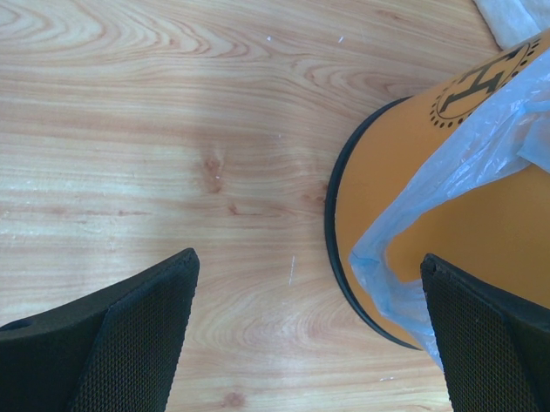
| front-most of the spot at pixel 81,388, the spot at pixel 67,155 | The spot at pixel 81,388. |
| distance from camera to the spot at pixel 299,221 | 30.0 cm. |
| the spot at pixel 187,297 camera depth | 14.1 cm. |
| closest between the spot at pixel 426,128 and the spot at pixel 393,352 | The spot at pixel 426,128. |
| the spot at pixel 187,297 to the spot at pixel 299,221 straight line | 16.9 cm. |
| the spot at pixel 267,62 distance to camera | 30.0 cm. |
